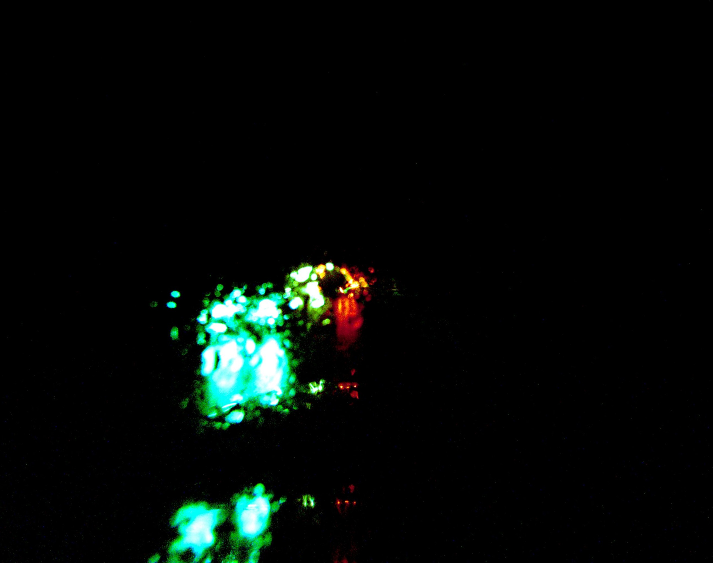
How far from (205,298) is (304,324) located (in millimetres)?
6738

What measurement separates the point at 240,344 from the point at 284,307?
1856 millimetres

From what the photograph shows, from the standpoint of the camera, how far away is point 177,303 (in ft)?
35.5

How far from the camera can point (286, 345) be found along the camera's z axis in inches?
255

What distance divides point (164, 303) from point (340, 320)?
6.64 meters

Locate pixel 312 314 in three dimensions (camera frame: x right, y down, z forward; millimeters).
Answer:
(-2315, 1583, 12528)

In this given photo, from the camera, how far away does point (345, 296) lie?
25857mm

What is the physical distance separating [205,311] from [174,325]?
148 inches

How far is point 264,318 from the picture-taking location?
933 centimetres

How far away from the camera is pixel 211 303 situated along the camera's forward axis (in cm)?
1351

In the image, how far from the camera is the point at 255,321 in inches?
364

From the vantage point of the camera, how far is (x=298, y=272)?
7991cm

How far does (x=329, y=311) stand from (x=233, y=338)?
635 cm

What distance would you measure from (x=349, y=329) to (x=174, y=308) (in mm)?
7465

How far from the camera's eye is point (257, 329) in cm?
926

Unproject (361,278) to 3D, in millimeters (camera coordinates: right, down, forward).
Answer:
(91, -386, 55497)

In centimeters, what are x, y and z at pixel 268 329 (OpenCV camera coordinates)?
(-316, 167, 906)

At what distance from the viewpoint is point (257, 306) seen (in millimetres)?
9331
